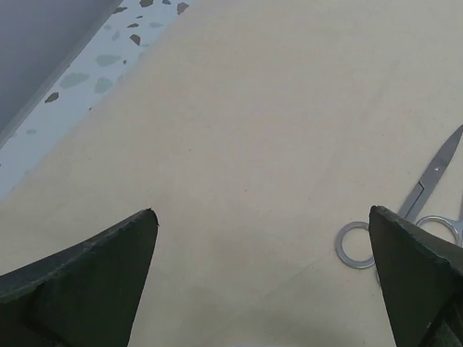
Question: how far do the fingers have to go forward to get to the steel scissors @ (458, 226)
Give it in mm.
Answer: 29mm

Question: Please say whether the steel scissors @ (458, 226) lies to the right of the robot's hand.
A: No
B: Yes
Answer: B

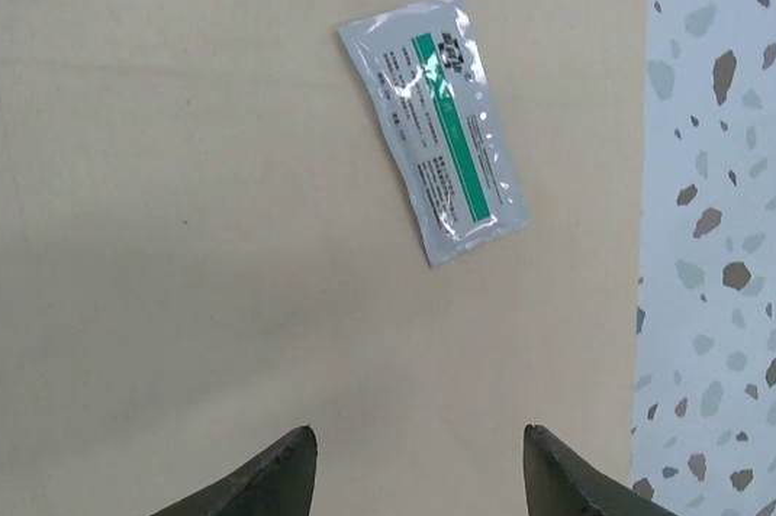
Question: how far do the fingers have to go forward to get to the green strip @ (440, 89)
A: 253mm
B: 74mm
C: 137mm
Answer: C

